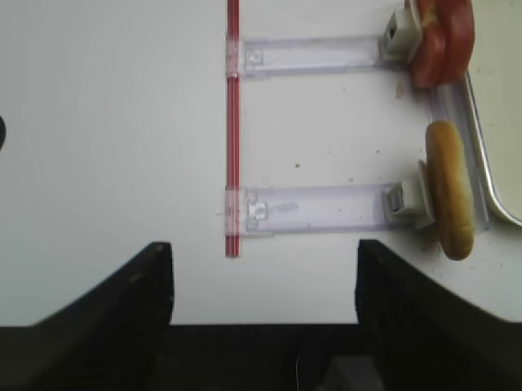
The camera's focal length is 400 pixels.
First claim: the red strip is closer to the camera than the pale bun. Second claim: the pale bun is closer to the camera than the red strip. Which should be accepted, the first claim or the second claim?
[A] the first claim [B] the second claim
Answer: [B] the second claim
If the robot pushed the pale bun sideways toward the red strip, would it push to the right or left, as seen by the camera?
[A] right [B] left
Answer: [B] left
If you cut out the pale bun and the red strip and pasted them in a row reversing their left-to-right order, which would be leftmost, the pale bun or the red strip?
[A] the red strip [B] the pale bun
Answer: [B] the pale bun
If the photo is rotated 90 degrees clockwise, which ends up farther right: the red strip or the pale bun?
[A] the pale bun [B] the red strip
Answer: [B] the red strip
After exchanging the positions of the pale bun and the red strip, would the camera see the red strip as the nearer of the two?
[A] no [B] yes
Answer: [B] yes
